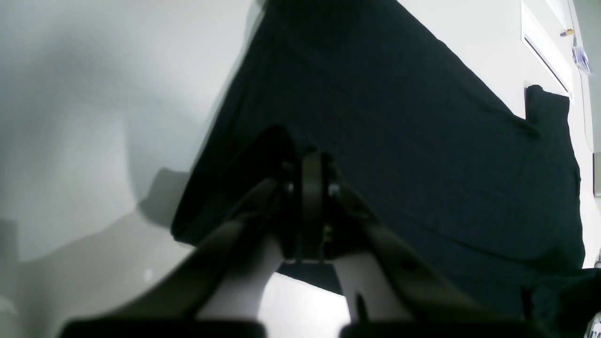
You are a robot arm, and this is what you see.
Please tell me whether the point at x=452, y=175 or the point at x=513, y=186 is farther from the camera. the point at x=513, y=186
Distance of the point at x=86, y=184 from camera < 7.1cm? no
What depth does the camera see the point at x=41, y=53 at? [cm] 15.2cm
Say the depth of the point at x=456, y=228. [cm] 28.8cm
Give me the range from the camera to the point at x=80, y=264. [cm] 15.0cm
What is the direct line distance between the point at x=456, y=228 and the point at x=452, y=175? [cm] 6.1cm
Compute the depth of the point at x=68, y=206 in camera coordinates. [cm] 15.0cm
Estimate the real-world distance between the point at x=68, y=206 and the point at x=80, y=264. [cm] 3.5cm
